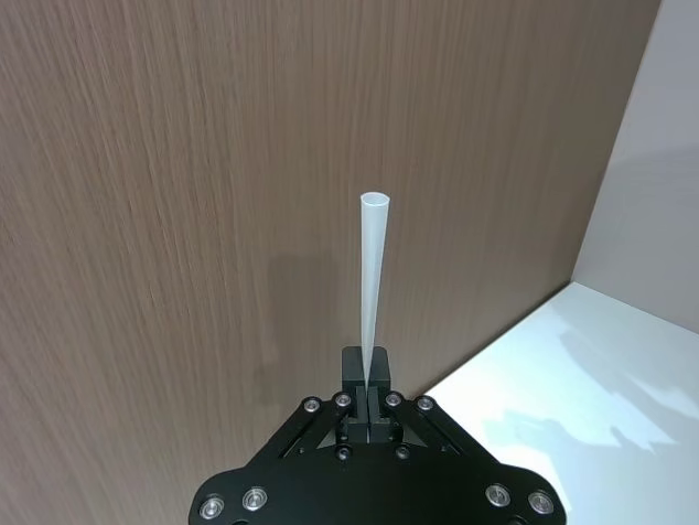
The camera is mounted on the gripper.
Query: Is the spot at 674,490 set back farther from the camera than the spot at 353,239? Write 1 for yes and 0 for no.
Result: 1
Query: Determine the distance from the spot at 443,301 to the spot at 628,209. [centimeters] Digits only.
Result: 36.9
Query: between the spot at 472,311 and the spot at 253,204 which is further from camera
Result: spot at 472,311
